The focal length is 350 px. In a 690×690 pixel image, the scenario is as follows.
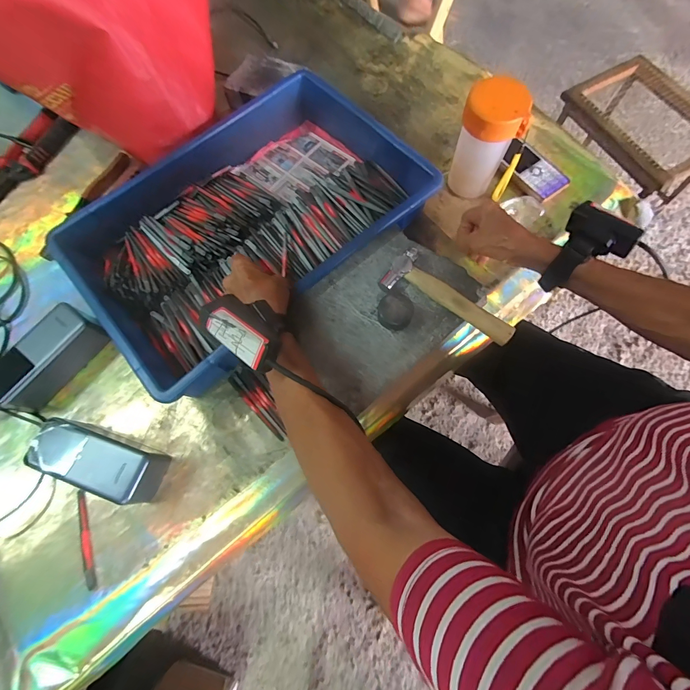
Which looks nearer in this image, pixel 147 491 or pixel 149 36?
pixel 147 491

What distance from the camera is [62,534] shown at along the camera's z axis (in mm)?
378

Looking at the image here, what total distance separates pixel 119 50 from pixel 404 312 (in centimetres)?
43.5

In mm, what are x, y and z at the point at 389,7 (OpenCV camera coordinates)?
(195, -1479, 1531)

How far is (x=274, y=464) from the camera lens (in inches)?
15.86

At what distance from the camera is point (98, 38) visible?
383 mm

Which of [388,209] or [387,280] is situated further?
[388,209]

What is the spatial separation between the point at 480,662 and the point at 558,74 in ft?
5.870

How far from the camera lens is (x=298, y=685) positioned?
747 mm

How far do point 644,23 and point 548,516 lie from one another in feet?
6.568

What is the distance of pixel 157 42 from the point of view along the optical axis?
41.6 centimetres

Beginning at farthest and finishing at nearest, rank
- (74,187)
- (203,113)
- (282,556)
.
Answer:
(282,556)
(74,187)
(203,113)

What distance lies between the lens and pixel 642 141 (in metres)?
1.202

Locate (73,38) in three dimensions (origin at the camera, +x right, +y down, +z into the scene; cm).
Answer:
(-30.3, -34.1, 39.0)

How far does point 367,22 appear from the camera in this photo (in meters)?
0.640

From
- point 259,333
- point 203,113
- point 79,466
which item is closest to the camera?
point 259,333

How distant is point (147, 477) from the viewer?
1.202ft

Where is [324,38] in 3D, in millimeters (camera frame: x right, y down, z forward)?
(-37, -547, 625)

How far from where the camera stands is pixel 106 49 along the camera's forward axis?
0.394 metres

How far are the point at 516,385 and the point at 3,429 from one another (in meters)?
0.643

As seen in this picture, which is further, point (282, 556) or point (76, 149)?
point (282, 556)

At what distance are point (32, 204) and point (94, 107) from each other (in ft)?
0.612

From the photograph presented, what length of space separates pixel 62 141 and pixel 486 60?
1.517 metres
